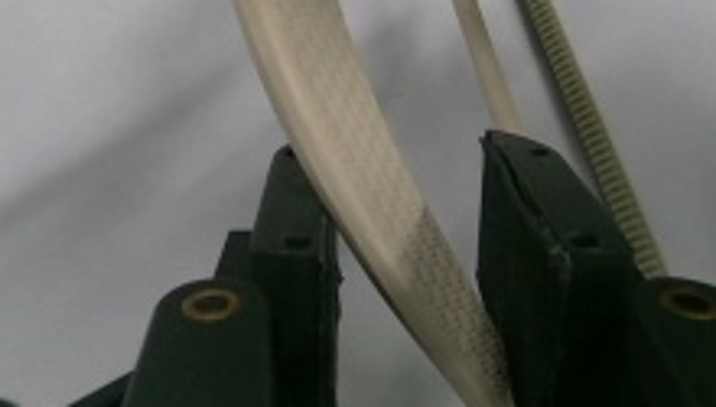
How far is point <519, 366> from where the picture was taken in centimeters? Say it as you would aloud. Nine centimetres.
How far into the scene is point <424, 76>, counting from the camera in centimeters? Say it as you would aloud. Sixteen centimetres.
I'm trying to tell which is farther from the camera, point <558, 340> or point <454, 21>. Point <454, 21>.
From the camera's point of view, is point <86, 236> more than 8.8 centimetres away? Yes.
